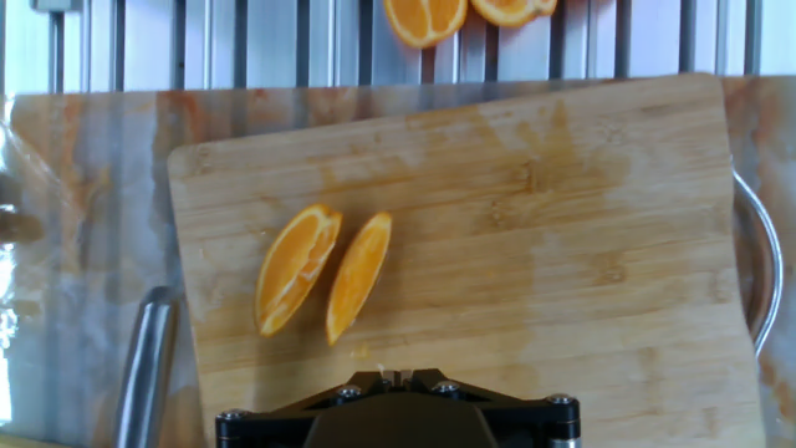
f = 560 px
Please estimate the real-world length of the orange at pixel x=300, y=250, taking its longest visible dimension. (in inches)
3.1
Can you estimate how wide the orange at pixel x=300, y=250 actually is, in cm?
3.3
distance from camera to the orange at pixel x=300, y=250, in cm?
31.9
